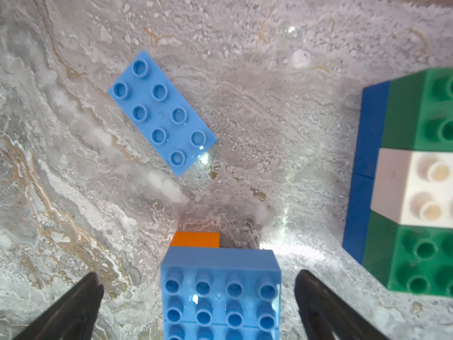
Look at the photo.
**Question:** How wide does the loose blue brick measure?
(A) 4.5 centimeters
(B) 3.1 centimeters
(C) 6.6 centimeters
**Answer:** B

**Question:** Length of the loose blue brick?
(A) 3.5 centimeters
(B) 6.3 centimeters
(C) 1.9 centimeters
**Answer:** B

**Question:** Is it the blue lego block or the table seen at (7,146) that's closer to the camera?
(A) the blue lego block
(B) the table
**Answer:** A

